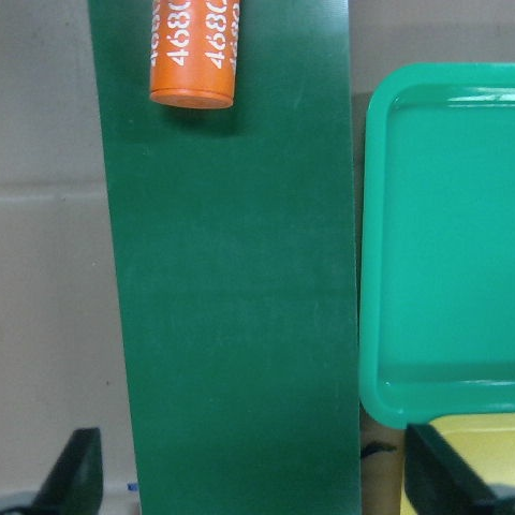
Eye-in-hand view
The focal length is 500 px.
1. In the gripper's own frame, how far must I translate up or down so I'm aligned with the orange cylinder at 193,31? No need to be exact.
16 cm up
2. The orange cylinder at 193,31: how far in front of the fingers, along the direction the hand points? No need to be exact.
10 cm
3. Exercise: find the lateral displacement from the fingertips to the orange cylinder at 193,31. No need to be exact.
2 cm to the left
